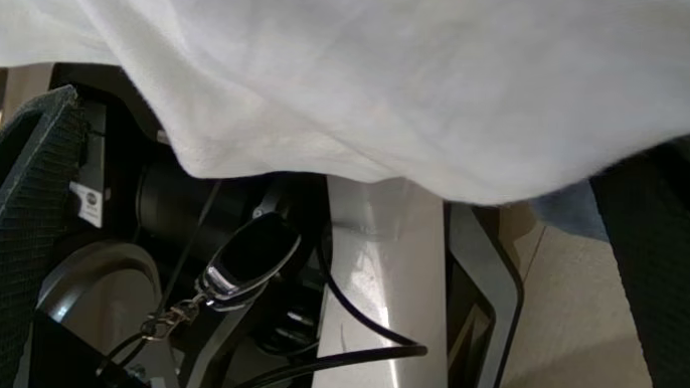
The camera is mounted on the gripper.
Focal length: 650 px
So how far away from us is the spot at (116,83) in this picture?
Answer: 57.3 cm.
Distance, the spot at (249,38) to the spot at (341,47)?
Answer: The distance is about 2.1 cm.
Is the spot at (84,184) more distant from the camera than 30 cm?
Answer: yes
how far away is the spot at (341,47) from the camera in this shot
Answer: About 12.3 cm.
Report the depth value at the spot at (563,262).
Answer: Somewhere near 72.8 cm.
